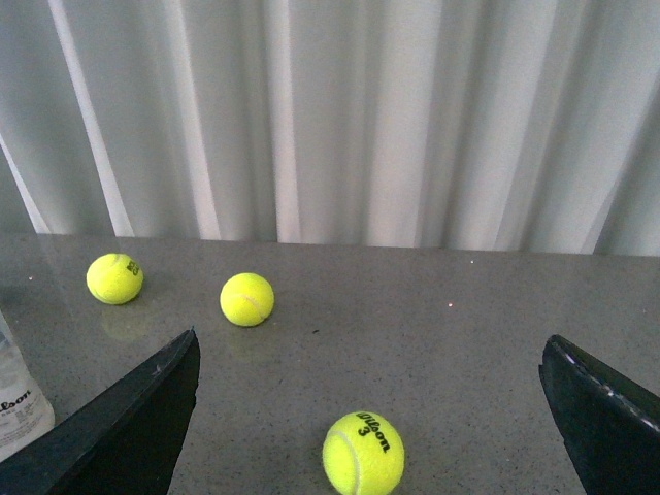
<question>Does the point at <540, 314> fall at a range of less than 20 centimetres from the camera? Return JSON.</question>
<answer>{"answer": false}</answer>
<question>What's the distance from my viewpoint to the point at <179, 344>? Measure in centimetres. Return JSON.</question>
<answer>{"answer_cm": 9.0}</answer>
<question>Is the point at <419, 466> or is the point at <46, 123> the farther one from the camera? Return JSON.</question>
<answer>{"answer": "point at <46, 123>"}</answer>
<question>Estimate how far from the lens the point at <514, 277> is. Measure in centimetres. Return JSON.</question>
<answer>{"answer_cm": 64.2}</answer>
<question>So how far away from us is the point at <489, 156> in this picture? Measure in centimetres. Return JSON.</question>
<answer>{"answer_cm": 64.1}</answer>
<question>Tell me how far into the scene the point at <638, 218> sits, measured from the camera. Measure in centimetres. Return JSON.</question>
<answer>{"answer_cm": 69.4}</answer>
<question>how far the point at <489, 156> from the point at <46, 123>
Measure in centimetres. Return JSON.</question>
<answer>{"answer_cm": 69.6}</answer>
